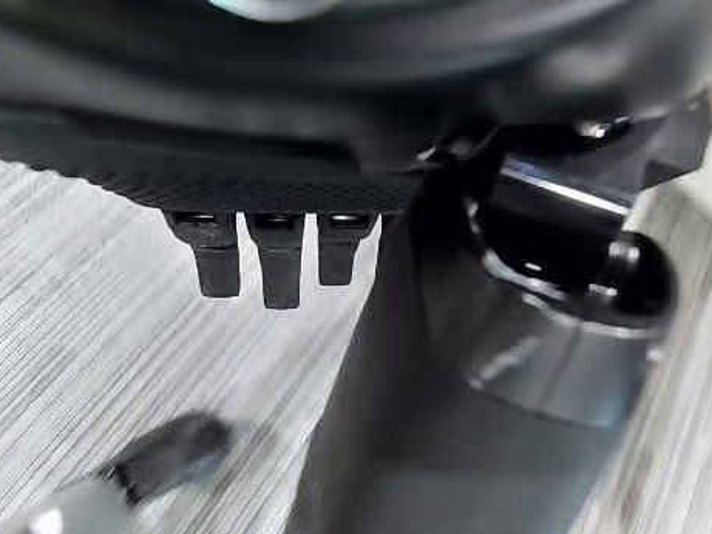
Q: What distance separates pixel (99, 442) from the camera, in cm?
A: Approx. 52.5 cm.
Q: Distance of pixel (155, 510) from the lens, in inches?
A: Approx. 20.7 in.
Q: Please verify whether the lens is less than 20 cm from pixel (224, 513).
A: No.
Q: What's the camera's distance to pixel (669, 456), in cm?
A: Approx. 70.4 cm.
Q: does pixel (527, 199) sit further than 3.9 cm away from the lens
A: Yes.
